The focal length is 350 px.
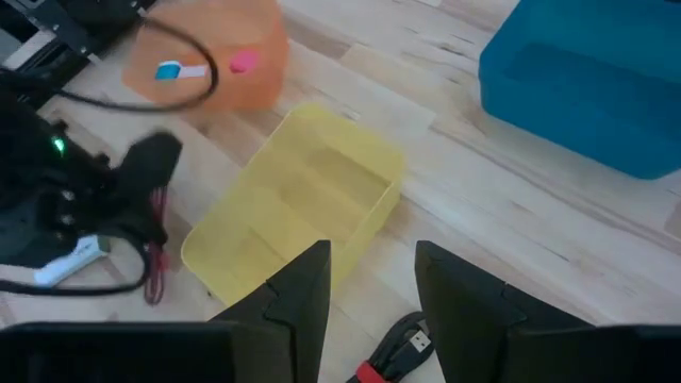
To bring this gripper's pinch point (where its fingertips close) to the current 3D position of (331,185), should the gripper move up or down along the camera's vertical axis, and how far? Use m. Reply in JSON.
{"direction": "up", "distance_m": 0.027}

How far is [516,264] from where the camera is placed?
298 millimetres

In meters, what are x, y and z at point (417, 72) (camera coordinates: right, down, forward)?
(0.088, -0.140, 0.398)

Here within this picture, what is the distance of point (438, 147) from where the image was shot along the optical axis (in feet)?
1.17

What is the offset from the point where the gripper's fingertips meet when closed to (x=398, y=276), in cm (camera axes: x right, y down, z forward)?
(4.2, 5.8, 20.9)

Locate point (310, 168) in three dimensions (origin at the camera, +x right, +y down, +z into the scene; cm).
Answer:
(-3.5, -2.7, 37.9)

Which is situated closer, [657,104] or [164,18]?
[657,104]

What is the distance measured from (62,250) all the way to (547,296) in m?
0.39

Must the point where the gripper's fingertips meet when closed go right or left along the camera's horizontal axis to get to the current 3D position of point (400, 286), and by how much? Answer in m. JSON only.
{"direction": "right", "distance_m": 0.043}

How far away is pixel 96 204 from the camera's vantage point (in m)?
0.29

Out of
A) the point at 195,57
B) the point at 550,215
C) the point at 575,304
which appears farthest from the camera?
the point at 195,57

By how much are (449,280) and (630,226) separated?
30.3 cm

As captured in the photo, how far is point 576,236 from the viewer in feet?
0.97

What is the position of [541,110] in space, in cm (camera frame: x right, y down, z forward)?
(17.5, -7.3, 30.0)

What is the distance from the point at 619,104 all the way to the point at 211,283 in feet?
1.38

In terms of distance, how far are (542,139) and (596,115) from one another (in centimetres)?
6.8

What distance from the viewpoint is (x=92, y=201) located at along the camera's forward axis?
0.29 m

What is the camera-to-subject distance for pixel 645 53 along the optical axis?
320mm

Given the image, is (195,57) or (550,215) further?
(195,57)

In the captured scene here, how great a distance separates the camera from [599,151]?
0.30 m

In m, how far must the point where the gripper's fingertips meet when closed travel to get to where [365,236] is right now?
0.20

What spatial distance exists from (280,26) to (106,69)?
30.9 cm

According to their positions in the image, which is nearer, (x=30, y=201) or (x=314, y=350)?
(x=314, y=350)

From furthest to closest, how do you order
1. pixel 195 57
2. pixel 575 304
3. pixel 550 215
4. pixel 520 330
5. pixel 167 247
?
pixel 195 57 → pixel 167 247 → pixel 550 215 → pixel 575 304 → pixel 520 330

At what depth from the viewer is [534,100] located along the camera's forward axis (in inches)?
11.60

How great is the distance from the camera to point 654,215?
287mm

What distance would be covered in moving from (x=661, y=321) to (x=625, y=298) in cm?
2.6
